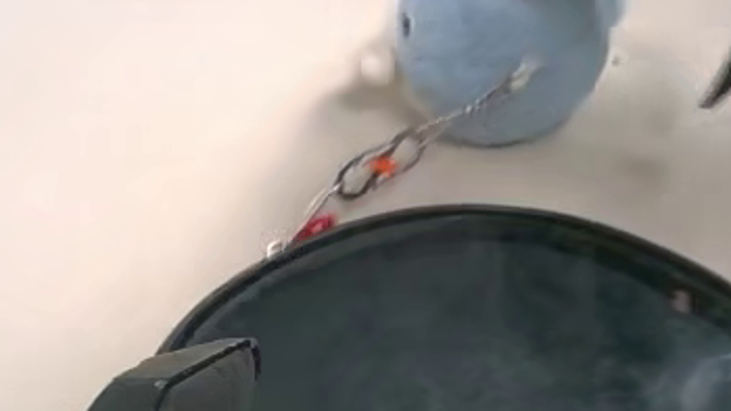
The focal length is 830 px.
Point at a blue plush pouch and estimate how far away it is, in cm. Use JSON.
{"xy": [502, 32], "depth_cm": 28.4}
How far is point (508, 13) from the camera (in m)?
0.283
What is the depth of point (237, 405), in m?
0.098
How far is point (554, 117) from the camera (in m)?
0.304
